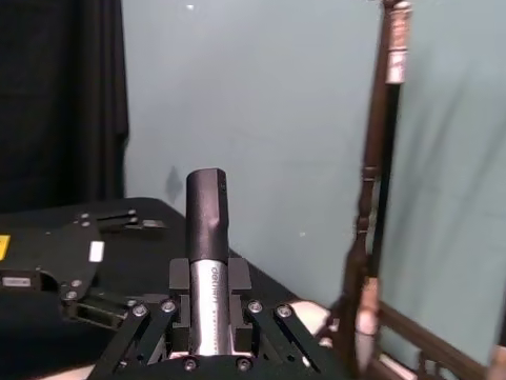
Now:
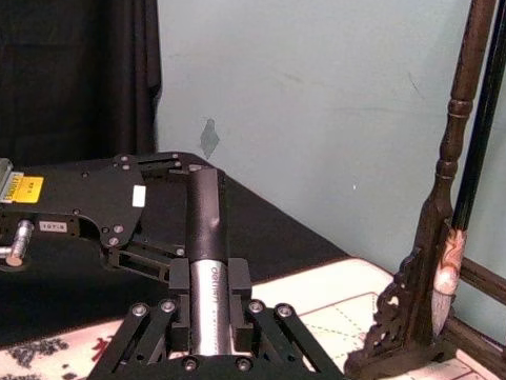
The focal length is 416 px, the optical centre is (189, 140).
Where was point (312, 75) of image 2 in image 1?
[263, 130]
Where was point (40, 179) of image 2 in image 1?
[6, 237]
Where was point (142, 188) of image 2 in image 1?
[99, 244]
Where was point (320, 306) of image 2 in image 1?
hidden
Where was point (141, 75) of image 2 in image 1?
[109, 123]
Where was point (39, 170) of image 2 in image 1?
[5, 227]
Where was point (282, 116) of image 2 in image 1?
[238, 166]
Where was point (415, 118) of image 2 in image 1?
[348, 172]
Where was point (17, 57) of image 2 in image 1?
out of view
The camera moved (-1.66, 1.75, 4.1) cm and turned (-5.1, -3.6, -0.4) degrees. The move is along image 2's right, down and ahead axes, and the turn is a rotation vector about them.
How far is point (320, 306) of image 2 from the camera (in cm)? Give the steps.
Match in image 1: hidden, so can't triangulate
Estimated depth ≈ 37.4 cm
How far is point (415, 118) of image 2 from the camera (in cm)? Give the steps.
Match in image 1: (348, 172)
Lens distortion: small
With the camera's turn undone = (348, 172) rotated by (5.1, 3.6, 0.4) degrees = (378, 136)
Parallax in x = 378 − 415 = -37 px
Pixels from centre = 378 − 189 = 189 px
Depth = (focal length × move right − pixels from centre × move ahead) ÷ parallax = (416 × (-1.66) − 189 × 4.1) ÷ (-37) = (-690.56 − 774.9) ÷ (-37) = -1465.46 ÷ (-37) = 39.6 cm
